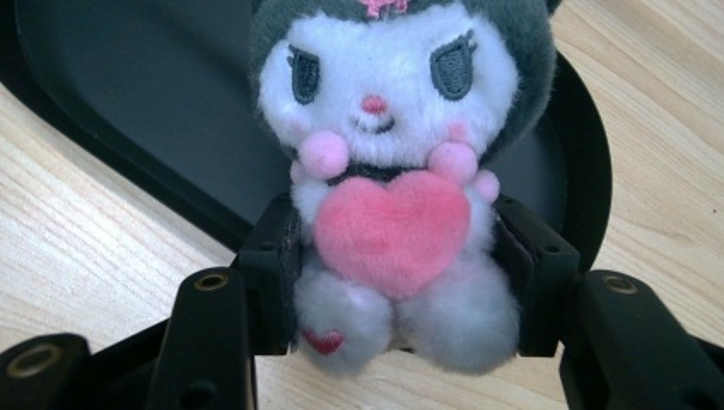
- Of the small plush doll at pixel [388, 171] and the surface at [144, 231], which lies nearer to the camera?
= small plush doll at pixel [388, 171]
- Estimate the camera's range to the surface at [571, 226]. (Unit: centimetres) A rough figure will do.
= 18
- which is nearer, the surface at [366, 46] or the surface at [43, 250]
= surface at [366, 46]
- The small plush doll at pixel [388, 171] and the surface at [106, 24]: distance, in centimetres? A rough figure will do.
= 17
